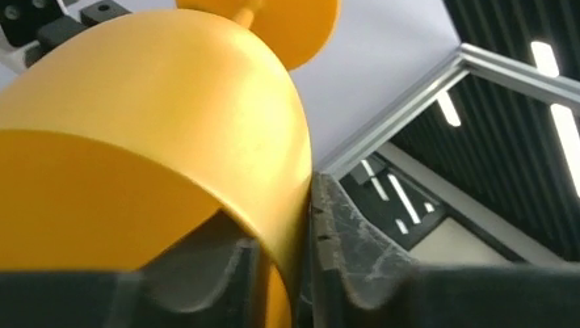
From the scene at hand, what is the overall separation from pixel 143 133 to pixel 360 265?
0.042 meters

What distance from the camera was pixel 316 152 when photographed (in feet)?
2.888

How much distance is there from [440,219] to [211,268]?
4.590m

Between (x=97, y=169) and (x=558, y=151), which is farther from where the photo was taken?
(x=558, y=151)

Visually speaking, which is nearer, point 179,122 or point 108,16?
point 179,122

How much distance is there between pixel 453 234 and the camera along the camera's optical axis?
4392mm

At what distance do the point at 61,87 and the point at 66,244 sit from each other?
3.0 cm

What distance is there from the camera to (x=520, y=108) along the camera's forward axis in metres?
3.189

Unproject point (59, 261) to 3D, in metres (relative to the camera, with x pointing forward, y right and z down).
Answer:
(0.113, -0.045, 0.019)

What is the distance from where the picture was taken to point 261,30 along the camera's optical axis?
23.9 cm

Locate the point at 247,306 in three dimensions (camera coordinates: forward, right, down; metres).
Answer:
(0.079, -0.006, 0.019)

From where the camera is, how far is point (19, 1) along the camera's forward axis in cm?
33.6

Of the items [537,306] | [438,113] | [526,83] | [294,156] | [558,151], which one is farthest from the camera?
[438,113]

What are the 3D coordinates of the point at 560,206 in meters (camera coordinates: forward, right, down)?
(3.465, 1.654, 0.255)

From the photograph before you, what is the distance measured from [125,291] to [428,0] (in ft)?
2.909

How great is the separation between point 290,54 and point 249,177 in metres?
0.147

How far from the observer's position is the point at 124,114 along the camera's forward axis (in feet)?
0.322

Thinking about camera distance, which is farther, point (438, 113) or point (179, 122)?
point (438, 113)

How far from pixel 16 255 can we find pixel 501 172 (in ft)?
13.121

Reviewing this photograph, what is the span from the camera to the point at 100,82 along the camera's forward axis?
105 mm

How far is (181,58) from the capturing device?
0.116 meters

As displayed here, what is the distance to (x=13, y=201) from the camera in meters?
0.102

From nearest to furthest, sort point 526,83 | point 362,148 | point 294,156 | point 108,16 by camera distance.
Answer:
point 294,156
point 108,16
point 526,83
point 362,148
